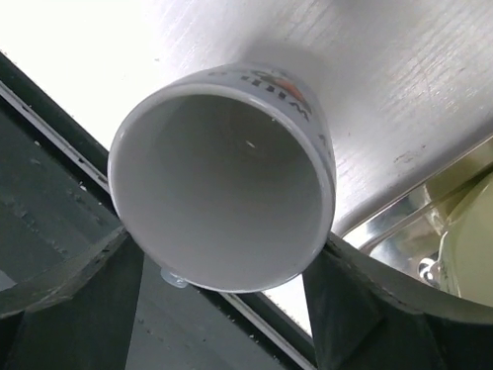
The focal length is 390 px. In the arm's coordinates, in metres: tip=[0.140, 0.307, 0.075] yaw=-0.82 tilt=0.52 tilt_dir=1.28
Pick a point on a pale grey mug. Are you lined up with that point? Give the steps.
Pale grey mug: at (222, 180)
Where the gripper would land: (221, 230)
Gap right in the image ≈ -0.005 m
Gap up in the image ≈ 0.010 m
Image right, in the arm's axes = (cos(yaw), sin(yaw)) = (cos(-0.82), sin(-0.82)) = (0.682, -0.731)
Image up, in the arm's axes = (-sin(yaw), cos(yaw)) = (0.731, 0.682)
Move = gap right · image right + gap up · image up = -0.005 · (0.682, -0.731) + 0.010 · (0.731, 0.682) = (0.004, 0.010) m
Target = tip + move = (0.140, 0.307) + (0.004, 0.010) = (0.144, 0.317) m
Distance to move = √(0.004² + 0.010²) = 0.011 m
Lined up (within 0.02 m)? 0.011 < 0.02, so yes
